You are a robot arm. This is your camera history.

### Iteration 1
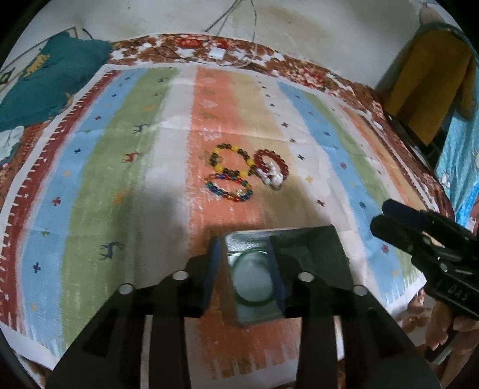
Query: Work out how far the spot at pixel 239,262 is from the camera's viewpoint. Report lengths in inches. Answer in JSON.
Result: {"estimate_in": 9}

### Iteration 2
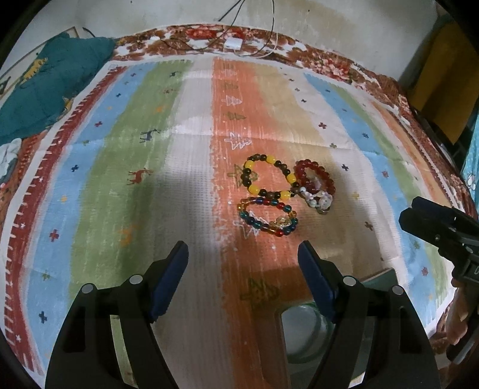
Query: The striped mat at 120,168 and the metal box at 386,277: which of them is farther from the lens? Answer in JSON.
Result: {"estimate": "striped mat"}
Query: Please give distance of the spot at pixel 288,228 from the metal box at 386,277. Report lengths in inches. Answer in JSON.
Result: {"estimate_in": 5}

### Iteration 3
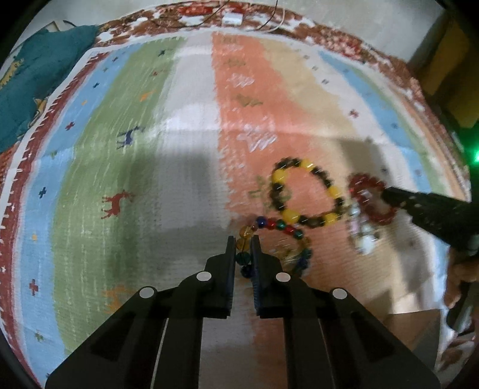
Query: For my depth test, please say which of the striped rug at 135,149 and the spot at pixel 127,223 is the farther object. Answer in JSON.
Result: {"estimate": "striped rug at 135,149"}
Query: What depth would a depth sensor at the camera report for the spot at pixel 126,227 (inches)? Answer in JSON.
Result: {"estimate_in": 5}
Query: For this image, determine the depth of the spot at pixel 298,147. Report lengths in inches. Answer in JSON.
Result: {"estimate_in": 8}
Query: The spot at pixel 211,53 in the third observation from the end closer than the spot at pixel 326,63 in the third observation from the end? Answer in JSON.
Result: {"estimate": true}
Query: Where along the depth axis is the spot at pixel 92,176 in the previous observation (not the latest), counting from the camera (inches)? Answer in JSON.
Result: {"estimate_in": 8}
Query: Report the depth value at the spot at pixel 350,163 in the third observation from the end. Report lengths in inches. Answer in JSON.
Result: {"estimate_in": 17}
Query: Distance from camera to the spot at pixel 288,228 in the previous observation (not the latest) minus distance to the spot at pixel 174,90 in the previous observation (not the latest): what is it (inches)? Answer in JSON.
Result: {"estimate_in": -5}
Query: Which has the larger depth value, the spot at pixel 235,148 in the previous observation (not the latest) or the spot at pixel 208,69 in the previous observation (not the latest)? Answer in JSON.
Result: {"estimate": "spot at pixel 208,69 in the previous observation (not the latest)"}
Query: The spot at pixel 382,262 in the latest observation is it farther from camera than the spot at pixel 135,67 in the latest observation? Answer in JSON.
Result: {"estimate": false}
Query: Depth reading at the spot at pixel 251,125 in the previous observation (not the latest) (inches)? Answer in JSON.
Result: {"estimate_in": 12}
